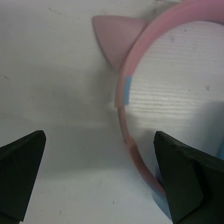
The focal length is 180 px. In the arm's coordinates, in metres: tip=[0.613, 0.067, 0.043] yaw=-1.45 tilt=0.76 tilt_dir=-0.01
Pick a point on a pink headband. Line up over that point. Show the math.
Pink headband: pixel (120, 92)
Where the gripper would land: (96, 129)
Offset right in the picture ≈ 0.020 m
Offset up in the picture ≈ 0.034 m
Picture right, in the arm's axes = (cos(yaw), sin(yaw)) = (cos(-1.45), sin(-1.45)) = (0.121, -0.993)
Picture up, in the arm's axes = (-sin(yaw), cos(yaw)) = (0.993, 0.121)
Move = offset right * picture right + offset up * picture up = 0.020 * (0.121, -0.993) + 0.034 * (0.993, 0.121) = (0.036, -0.016) m
New position = tip + move = (0.613, 0.067) + (0.036, -0.016) = (0.649, 0.051) m
Distance to move = sqrt(0.036^2 + (-0.016)^2) = 0.039 m
Lined up before moving (within 0.02 m)? 0.039 >= 0.02, so no
